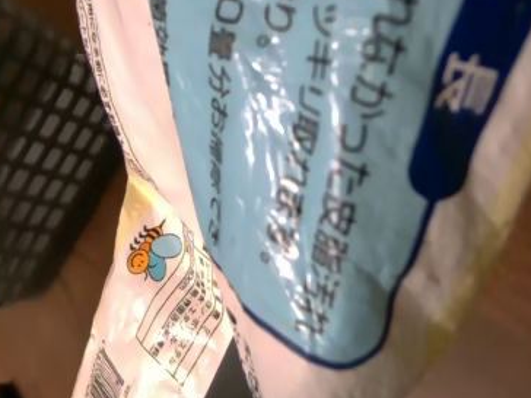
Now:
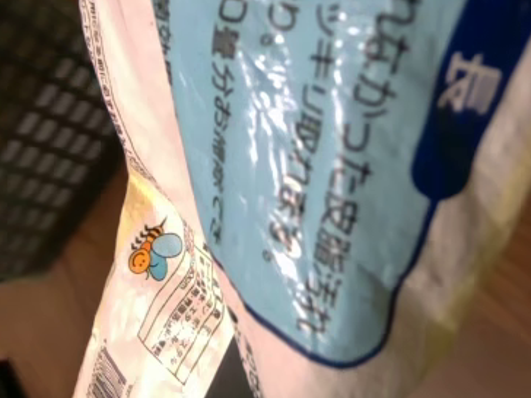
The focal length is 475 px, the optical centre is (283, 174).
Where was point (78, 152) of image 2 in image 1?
[67, 172]
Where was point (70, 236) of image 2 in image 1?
[67, 256]
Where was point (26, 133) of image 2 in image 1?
[16, 157]
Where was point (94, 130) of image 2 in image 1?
[81, 150]
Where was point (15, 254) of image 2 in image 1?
[13, 276]
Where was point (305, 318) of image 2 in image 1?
moved
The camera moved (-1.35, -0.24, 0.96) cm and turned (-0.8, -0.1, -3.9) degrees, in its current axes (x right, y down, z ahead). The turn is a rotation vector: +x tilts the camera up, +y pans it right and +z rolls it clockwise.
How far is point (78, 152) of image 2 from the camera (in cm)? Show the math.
Same point in image 1: (67, 172)
Lens distortion: small
Without the rotation = (67, 172) rotated by (0.8, 0.1, 3.9) degrees = (69, 151)
Disparity in x = 69 - 78 = -9 px, too small to triangulate
Estimated depth ~ 56.5 cm
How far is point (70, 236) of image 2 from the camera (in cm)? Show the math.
Same point in image 1: (67, 256)
Lens distortion: small
Without the rotation = (67, 256) rotated by (0.8, 0.1, 3.9) degrees = (64, 234)
Disparity in x = 64 - 70 = -6 px, too small to triangulate
Estimated depth ~ 62.6 cm
